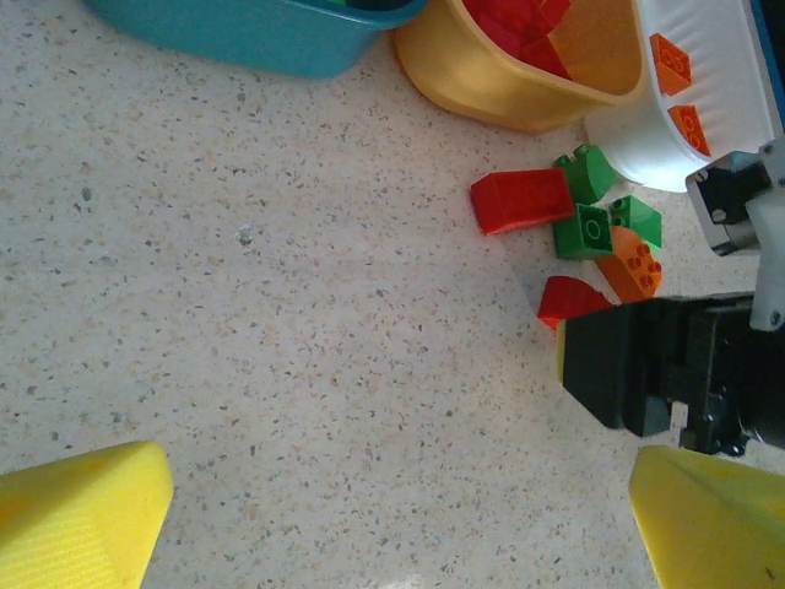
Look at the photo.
Q1. keeping the gripper still, which horizontal direction in the frame should the studded orange lego at 631,270 go to line up with it?
A. right B. left
A1. B.

Q2. Which side should the gripper move toward to increase its distance from the green lego at 584,238?
A. right B. left
A2. B.

